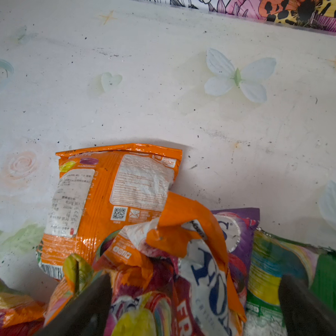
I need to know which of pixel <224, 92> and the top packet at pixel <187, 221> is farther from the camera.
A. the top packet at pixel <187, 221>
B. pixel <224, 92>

B. pixel <224, 92>

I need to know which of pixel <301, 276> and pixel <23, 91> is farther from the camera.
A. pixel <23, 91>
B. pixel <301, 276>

A. pixel <23, 91>

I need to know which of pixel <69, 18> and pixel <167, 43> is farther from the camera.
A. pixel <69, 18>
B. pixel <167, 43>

A. pixel <69, 18>

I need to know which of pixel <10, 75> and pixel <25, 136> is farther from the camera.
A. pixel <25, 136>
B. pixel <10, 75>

B. pixel <10, 75>

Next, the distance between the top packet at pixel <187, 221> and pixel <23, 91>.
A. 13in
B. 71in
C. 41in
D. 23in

A. 13in

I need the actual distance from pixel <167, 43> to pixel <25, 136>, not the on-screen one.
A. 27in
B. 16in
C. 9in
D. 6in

C. 9in

